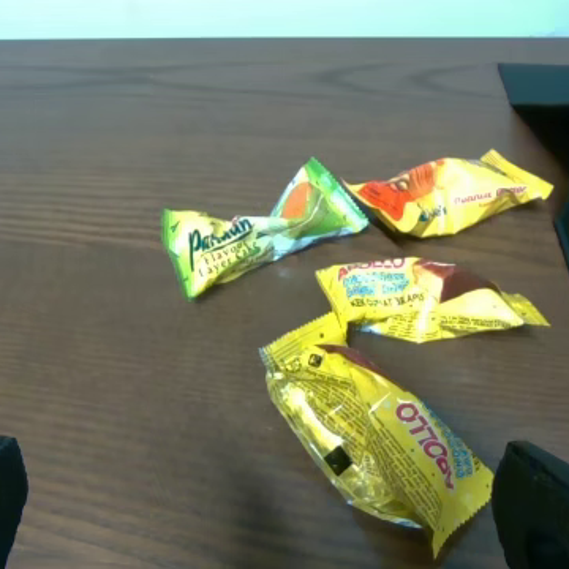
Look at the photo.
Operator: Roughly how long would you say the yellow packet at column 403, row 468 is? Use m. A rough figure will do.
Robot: 0.10
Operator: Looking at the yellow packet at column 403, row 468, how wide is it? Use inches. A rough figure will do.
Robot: 2
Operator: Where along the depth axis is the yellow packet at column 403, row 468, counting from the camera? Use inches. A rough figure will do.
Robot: 8
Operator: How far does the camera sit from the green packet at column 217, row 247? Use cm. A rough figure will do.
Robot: 29
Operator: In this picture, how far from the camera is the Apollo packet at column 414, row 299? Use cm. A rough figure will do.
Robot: 27
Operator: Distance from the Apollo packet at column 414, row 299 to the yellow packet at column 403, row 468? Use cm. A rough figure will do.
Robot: 9
